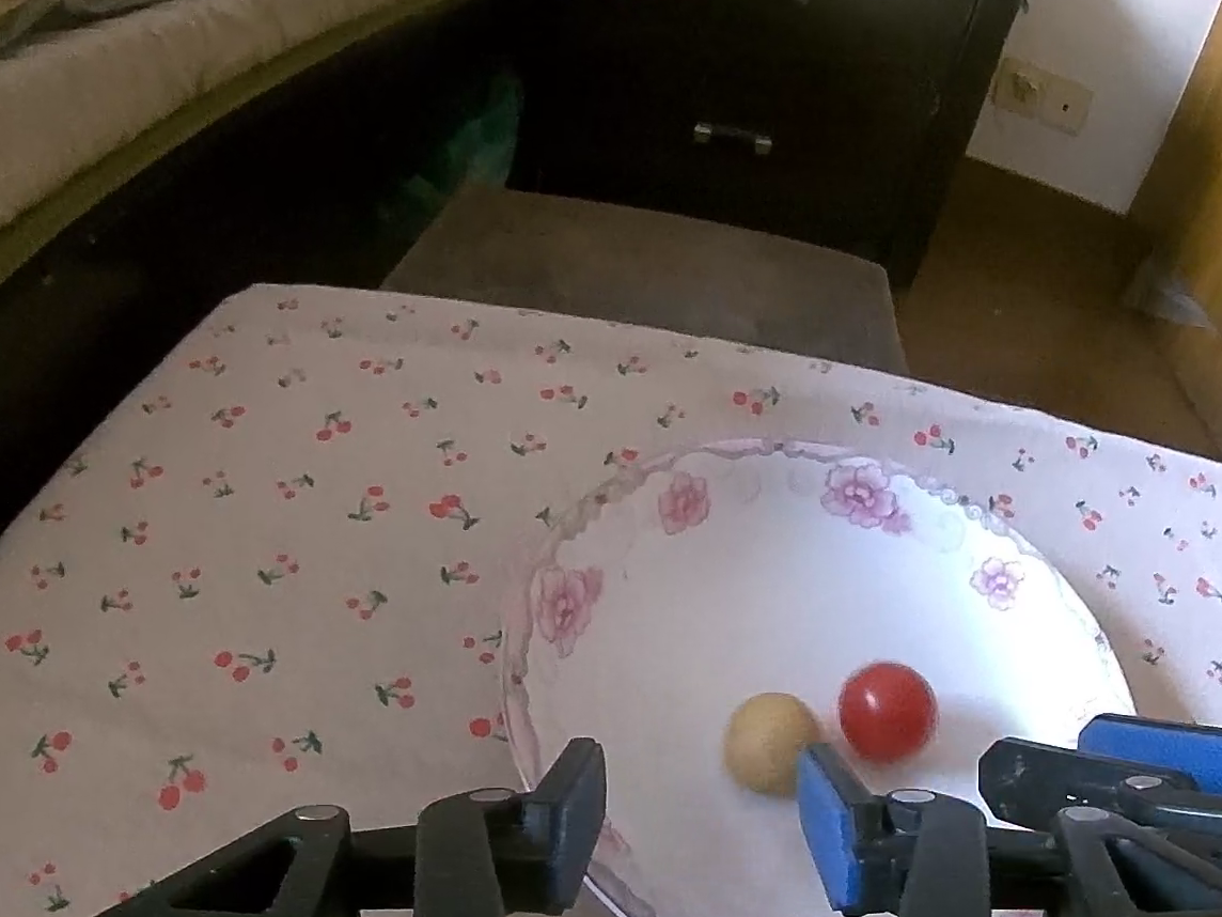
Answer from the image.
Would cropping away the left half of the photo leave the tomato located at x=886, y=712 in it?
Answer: Yes.
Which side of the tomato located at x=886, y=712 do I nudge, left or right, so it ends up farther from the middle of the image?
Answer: Left.
